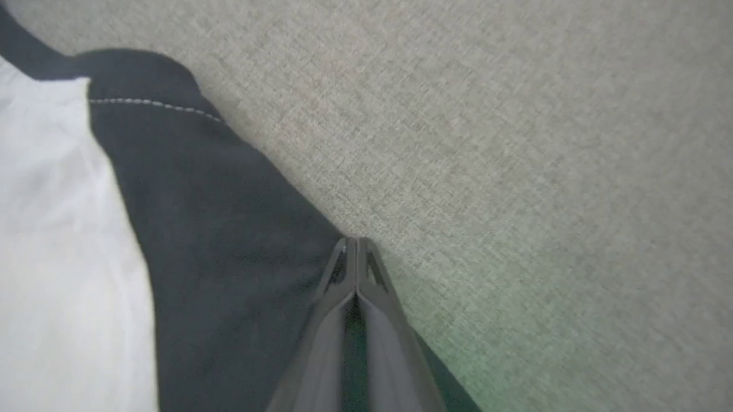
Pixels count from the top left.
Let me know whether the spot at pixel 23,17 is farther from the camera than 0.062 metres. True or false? True.
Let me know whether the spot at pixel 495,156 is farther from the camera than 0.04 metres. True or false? True.
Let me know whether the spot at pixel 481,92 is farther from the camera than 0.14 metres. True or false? False.
